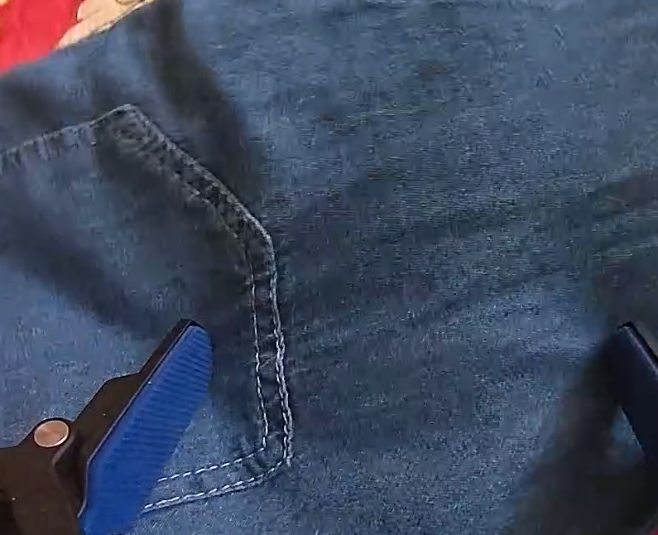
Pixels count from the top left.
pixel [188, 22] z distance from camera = 4.7 inches.
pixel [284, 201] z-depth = 4.3 inches.
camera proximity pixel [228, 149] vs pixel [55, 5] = Pixel [228, 149].
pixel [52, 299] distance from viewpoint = 4.2 inches.
